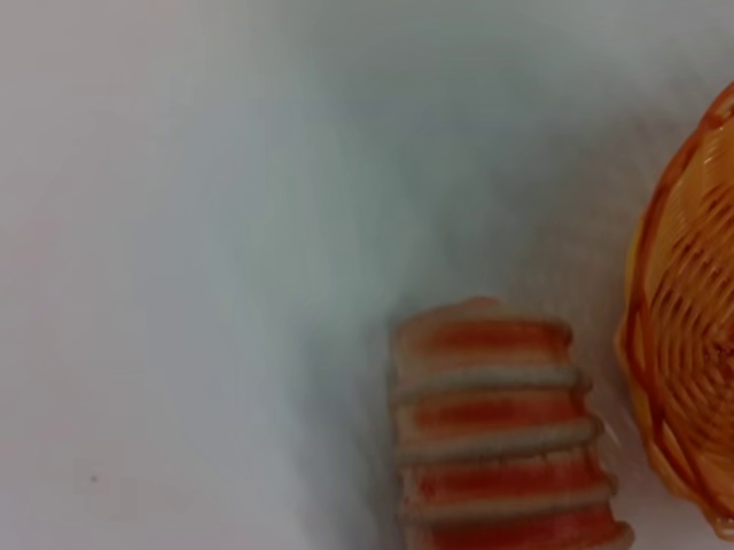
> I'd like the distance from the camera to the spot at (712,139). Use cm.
Depth: 22.2cm.
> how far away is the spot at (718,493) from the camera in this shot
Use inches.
Close to 7.2in.
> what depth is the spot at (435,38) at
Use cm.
25.6cm.
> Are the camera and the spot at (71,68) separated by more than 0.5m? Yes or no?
No.
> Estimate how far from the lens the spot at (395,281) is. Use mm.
About 224mm from the camera.
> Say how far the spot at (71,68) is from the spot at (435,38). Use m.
~0.125m
